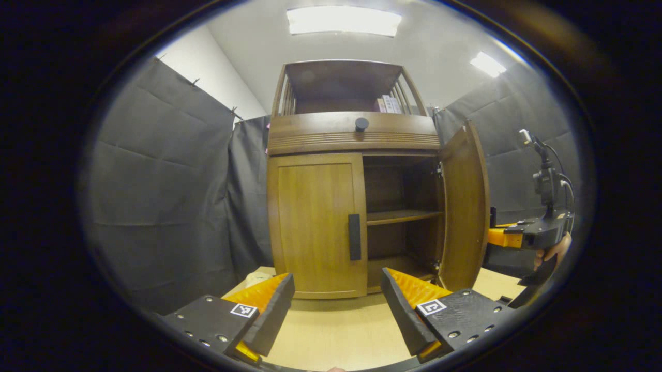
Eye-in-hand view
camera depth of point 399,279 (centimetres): 10
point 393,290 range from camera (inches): 3
